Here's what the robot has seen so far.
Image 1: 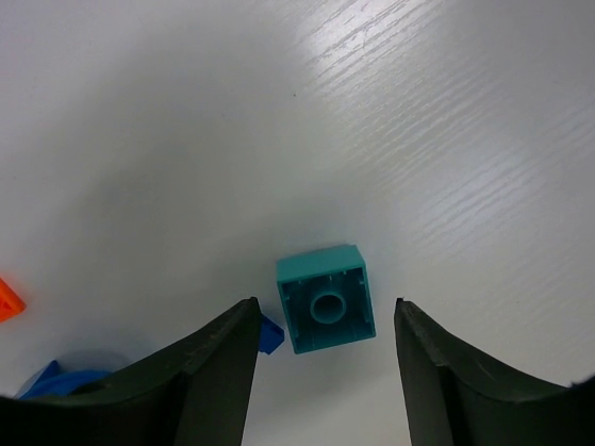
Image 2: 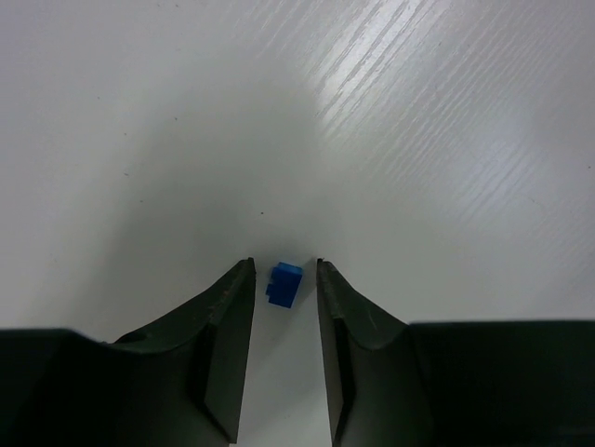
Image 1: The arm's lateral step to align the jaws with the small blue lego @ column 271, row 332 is 23 mm to the left.
